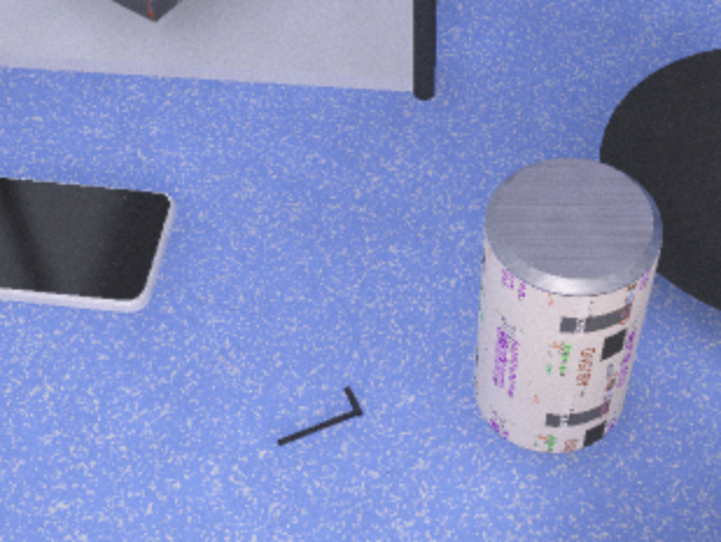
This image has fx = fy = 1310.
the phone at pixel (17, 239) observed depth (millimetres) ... 631
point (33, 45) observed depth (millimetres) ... 710
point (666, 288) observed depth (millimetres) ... 612
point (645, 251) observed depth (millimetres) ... 472
